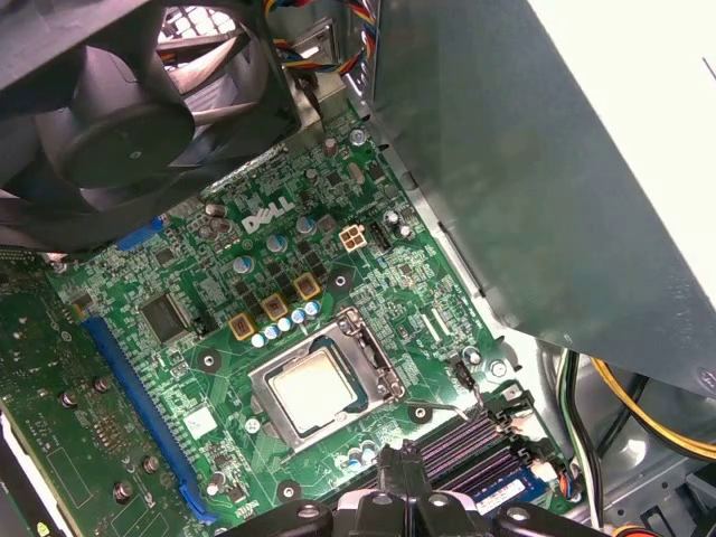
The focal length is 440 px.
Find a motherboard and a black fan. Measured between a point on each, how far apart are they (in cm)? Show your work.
Motherboard: pixel (213, 371), depth ≈ 21.7 cm
Black fan: pixel (115, 131), depth ≈ 10.7 cm
Difference in the image plane ≈ 8.4 cm
Depth difference = 21.7 - 10.7 = 11.0 cm
Distance = sqrt(difference in the image plane^2 + depth difference^2) = sqrt(8.4^2 + 11.0^2) = 13.8 cm
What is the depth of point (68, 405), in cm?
16.6
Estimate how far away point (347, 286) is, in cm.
21.8
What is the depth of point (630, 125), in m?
0.075
